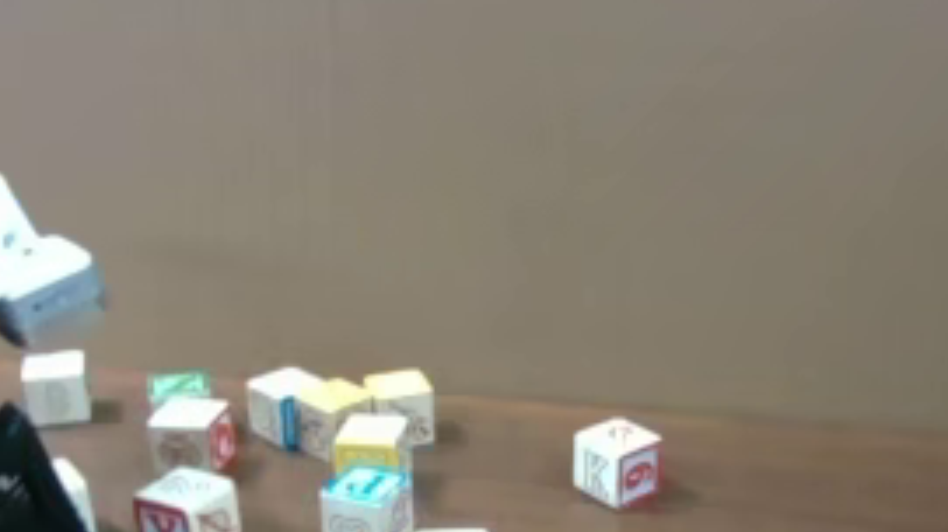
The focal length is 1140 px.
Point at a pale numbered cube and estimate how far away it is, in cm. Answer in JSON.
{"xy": [187, 505], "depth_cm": 47.4}
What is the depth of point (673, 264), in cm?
60.8
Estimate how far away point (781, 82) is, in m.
0.559
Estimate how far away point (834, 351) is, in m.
0.613
